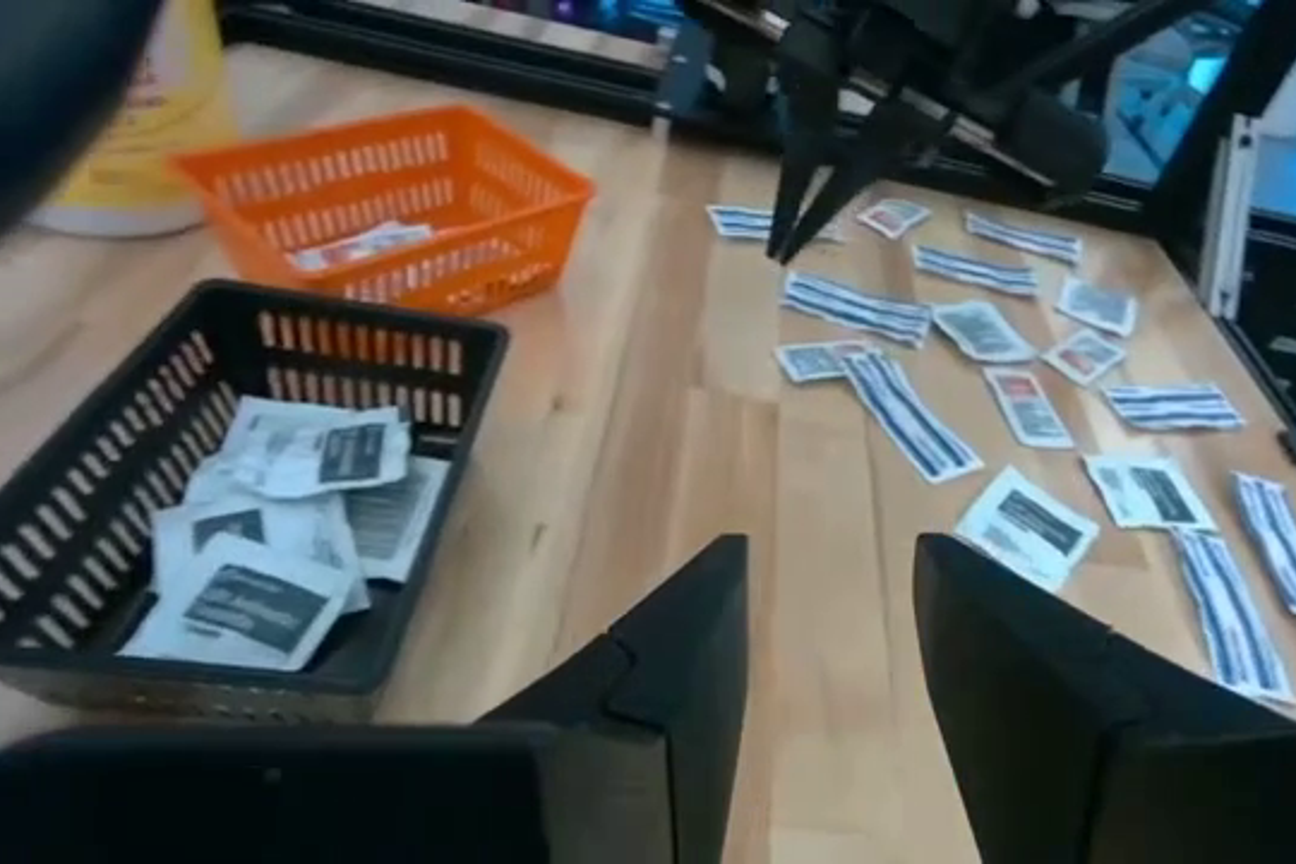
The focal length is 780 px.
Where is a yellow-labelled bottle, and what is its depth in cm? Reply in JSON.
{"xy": [123, 200], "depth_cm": 36.0}
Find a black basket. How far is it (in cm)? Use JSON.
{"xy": [250, 339], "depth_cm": 29.6}
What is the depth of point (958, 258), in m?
0.55
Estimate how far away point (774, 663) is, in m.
0.28
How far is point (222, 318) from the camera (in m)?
0.29
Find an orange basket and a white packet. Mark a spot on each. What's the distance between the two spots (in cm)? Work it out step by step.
Orange basket: pixel (433, 166), depth ≈ 42.8 cm
White packet: pixel (250, 622), depth ≈ 24.0 cm
Gap across the image ≈ 21.0 cm
Depth gap = 42.8 - 24.0 = 18.8 cm
Straight-line distance = √(gap across the image² + depth gap²) = √(21.0² + 18.8²) = 28.2 cm
